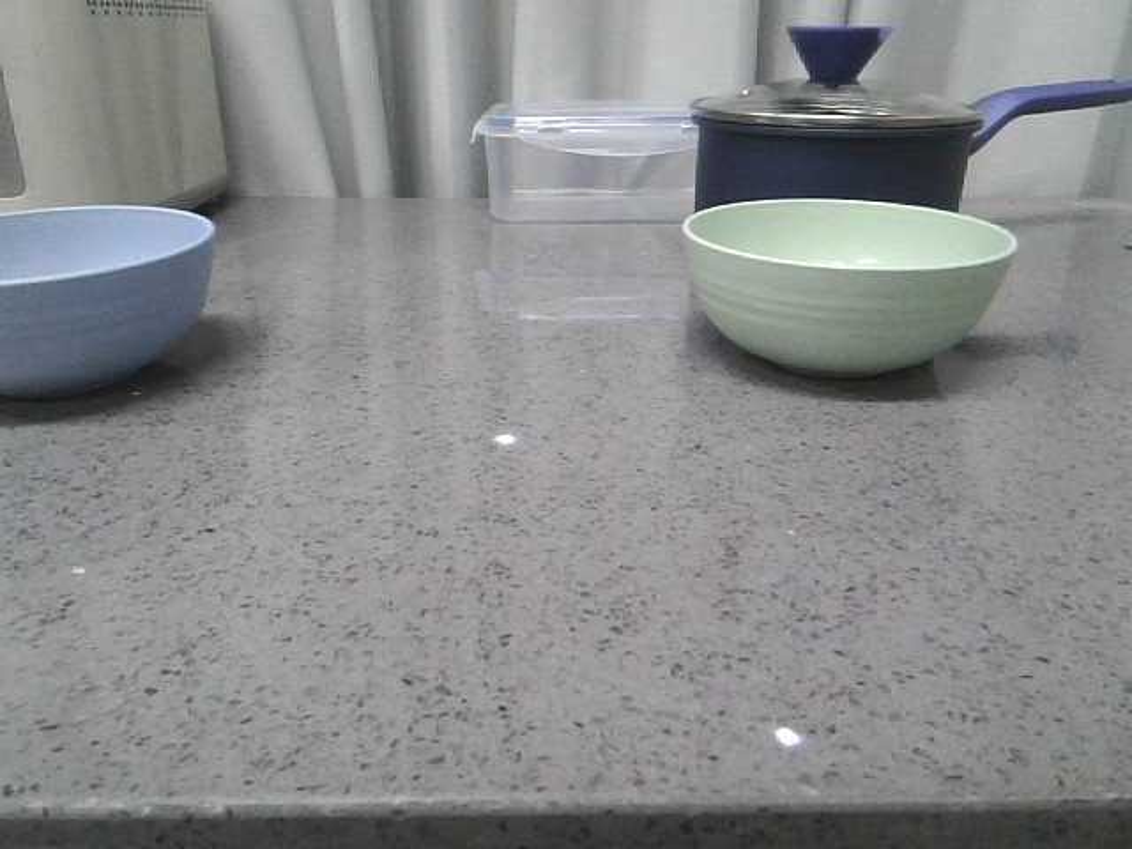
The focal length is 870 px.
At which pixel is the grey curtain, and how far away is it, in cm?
(303, 80), 72.1 cm
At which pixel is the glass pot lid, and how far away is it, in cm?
(833, 55), 50.4 cm
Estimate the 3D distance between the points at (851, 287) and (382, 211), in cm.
54.0
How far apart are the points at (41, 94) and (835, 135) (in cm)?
43.5
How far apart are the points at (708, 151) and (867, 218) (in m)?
0.13
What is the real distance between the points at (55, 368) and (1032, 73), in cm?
77.8
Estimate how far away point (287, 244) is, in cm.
76.1
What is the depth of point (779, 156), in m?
0.48
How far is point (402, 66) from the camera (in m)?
0.81
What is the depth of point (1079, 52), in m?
0.72
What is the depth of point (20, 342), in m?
0.30
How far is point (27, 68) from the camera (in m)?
0.47
